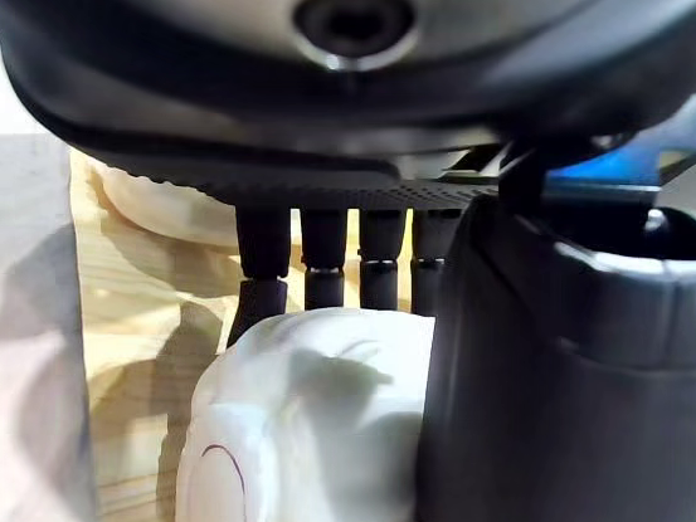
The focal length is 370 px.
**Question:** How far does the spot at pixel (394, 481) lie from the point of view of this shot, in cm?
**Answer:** 7.3 cm.

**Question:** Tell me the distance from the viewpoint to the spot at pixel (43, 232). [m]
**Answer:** 0.127 m.

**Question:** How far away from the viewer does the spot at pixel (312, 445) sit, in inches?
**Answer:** Estimated at 3.0 in.

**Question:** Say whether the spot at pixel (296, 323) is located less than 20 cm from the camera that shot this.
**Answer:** Yes.

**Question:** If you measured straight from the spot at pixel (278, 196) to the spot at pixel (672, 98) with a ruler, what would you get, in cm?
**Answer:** My estimate is 7.7 cm.

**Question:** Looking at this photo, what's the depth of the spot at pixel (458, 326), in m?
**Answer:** Looks like 0.061 m.

